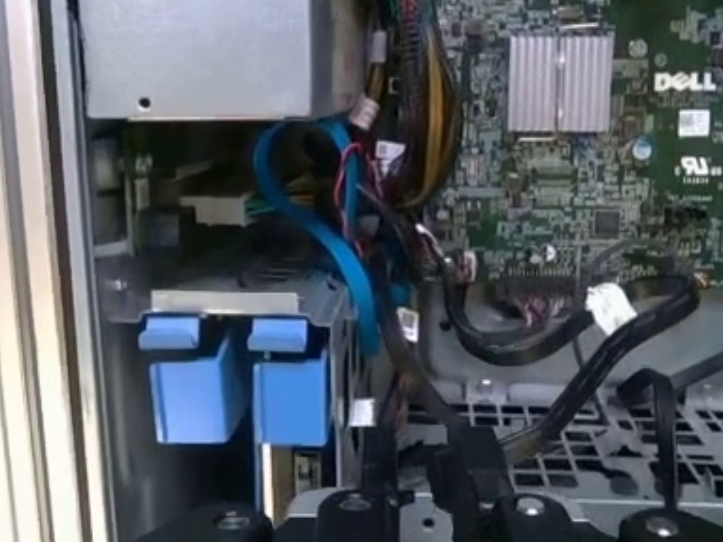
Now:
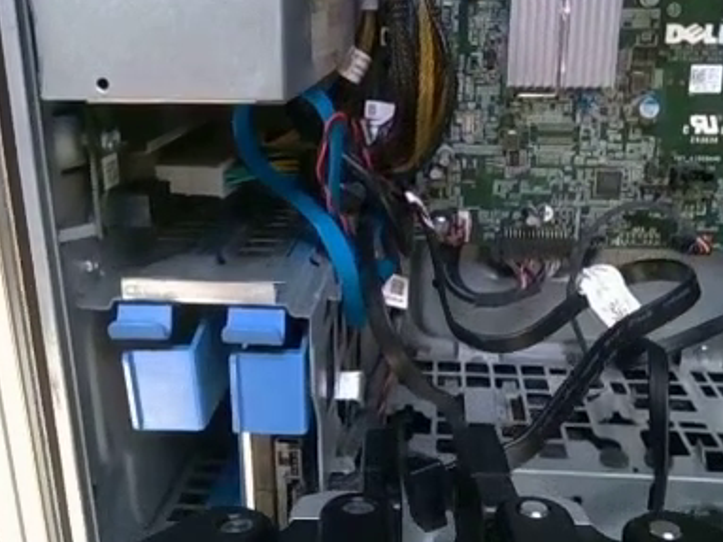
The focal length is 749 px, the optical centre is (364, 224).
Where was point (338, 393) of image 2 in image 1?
[353, 419]
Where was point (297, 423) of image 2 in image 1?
[317, 434]
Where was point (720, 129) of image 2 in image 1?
[709, 170]
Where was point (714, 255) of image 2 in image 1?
[711, 292]
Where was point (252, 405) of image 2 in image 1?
[273, 414]
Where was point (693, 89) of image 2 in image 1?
[683, 133]
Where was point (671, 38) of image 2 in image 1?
[659, 86]
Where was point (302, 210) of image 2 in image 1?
[319, 237]
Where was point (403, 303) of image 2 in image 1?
[413, 336]
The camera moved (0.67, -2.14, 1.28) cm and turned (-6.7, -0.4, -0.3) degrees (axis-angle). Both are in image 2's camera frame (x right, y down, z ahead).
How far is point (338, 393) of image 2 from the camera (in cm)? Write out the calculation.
Same point in image 1: (353, 419)
Lens distortion: small
Corrected for the turn = (353, 419) rotated by (6.7, 0.4, 0.3) degrees = (358, 328)
Parallax in y = 328 − 393 = -65 px
Pixels from centre = 328 − 224 = 104 px
Depth = (focal length × move down − pixels from centre × move ahead) ÷ parallax = (749 × (-2.14) − 104 × 1.28) ÷ (-65) = (-1602.86 − 133.12) ÷ (-65) = -1735.98 ÷ (-65) = 26.7 cm
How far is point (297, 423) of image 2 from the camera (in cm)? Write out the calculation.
Same point in image 1: (317, 434)
Lens distortion: small
Corrected for the turn = (317, 434) rotated by (6.7, 0.4, 0.3) degrees = (323, 342)
Parallax in y = 342 − 423 = -81 px
Pixels from centre = 342 − 224 = 118 px
Depth = (focal length × move down − pixels from centre × move ahead) ÷ parallax = (749 × (-2.14) − 118 × 1.28) ÷ (-81) = (-1602.86 − 151.04) ÷ (-81) = -1753.9 ÷ (-81) = 21.7 cm
